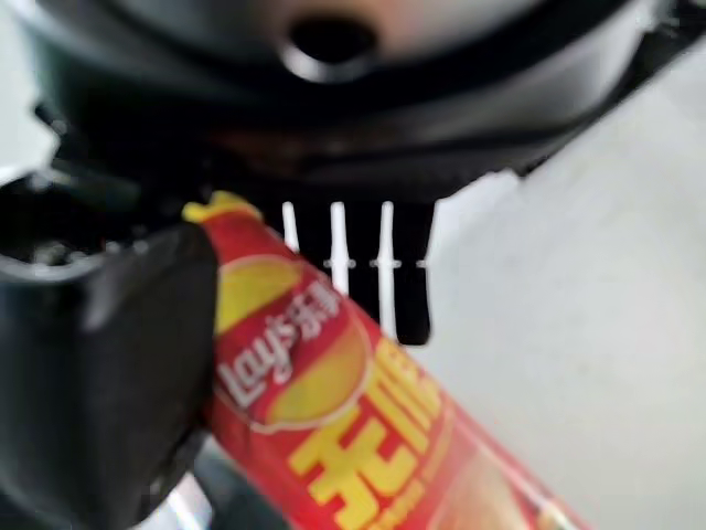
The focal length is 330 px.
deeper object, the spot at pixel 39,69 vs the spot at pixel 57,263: spot at pixel 57,263
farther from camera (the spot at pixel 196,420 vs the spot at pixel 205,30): spot at pixel 196,420
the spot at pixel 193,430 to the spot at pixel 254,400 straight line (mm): 14
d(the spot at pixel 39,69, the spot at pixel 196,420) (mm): 67
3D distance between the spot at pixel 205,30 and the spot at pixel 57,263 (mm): 98
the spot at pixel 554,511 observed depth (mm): 84
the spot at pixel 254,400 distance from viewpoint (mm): 73
